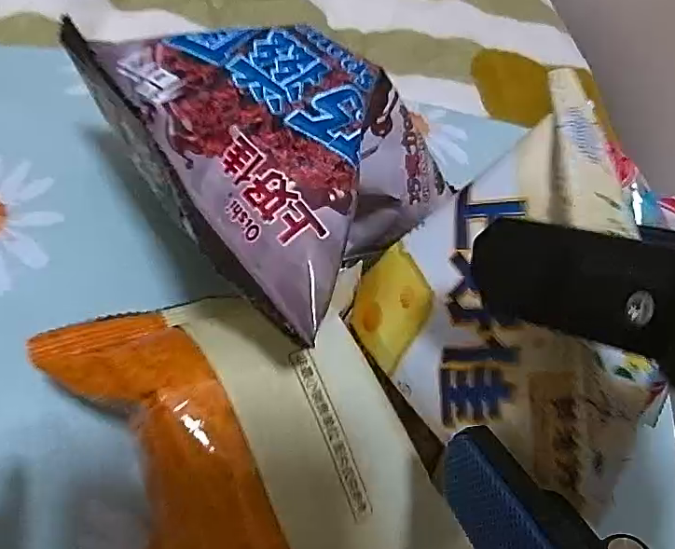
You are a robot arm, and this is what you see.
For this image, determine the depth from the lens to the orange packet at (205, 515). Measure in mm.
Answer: 117 millimetres
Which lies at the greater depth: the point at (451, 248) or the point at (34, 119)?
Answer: the point at (34, 119)
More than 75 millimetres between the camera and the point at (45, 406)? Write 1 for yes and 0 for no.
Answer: 1
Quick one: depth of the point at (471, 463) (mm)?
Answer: 102 millimetres
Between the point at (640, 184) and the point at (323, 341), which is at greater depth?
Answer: the point at (640, 184)
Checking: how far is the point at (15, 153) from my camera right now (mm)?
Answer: 181 millimetres
